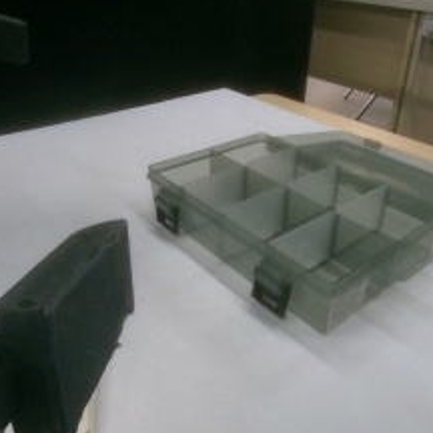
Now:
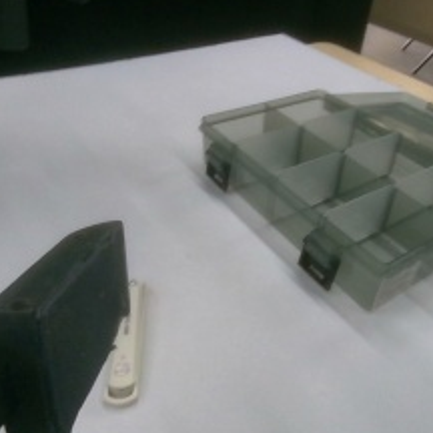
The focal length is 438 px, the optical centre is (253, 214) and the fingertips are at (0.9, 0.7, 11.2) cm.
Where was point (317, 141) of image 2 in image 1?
[262, 179]
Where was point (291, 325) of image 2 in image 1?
[249, 357]
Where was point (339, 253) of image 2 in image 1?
[289, 280]
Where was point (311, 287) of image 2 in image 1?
[266, 317]
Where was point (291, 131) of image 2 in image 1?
[236, 171]
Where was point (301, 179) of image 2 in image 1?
[248, 214]
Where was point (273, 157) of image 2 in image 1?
[220, 197]
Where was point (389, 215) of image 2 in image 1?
[336, 241]
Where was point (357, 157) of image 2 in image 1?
[300, 189]
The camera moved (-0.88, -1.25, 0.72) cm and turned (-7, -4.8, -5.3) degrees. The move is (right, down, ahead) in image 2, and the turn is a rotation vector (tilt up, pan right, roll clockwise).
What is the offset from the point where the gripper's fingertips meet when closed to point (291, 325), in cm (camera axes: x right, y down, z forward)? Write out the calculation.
In image 1: (249, 357)
Lens distortion: small
Without the rotation = (249, 357) rotated by (7, 4.8, 5.3) degrees = (275, 301)
Shift in y = 301 - 325 = -24 px
Pixels from centre = 301 - 214 = 87 px
Depth = (focal length * move down - pixels from centre * move ahead) / shift = (438 * (-1.25) - 87 * 0.72) / (-24) = (-547.5 - 62.64) / (-24) = -610.14 / (-24) = 25.4 cm
Right of the camera = (x - centre x) * depth / focal length = (291 - 253) * 25.4 / 438 = 2.2 cm
Down from the camera = (y - centre y) * depth / focal length = (325 - 214) * 25.4 / 438 = 6.4 cm
Offset = (right, down, depth) - fingertips = (2.2, 6.4, 25.4) - (0.9, 0.7, 11.2) = (1.3, 5.7, 14.2) cm
Between the fingers? no
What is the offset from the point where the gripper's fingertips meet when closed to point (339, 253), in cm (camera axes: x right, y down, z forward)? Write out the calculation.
In image 1: (289, 280)
Lens distortion: small
Without the rotation = (289, 280) rotated by (7, 4.8, 5.3) degrees = (322, 231)
Shift in y = 231 - 253 = -22 px
Pixels from centre = 231 - 214 = 17 px
Depth = (focal length * move down - pixels from centre * move ahead) / shift = (438 * (-1.25) - 17 * 0.72) / (-22) = (-547.5 - 12.24) / (-22) = -559.74 / (-22) = 25.4 cm
Right of the camera = (x - centre x) * depth / focal length = (339 - 253) * 25.4 / 438 = 5.0 cm
Down from the camera = (y - centre y) * depth / focal length = (253 - 214) * 25.4 / 438 = 2.3 cm
Offset = (right, down, depth) - fingertips = (5.0, 2.3, 25.4) - (0.9, 0.7, 11.2) = (4.1, 1.6, 14.2) cm
Between the fingers? no
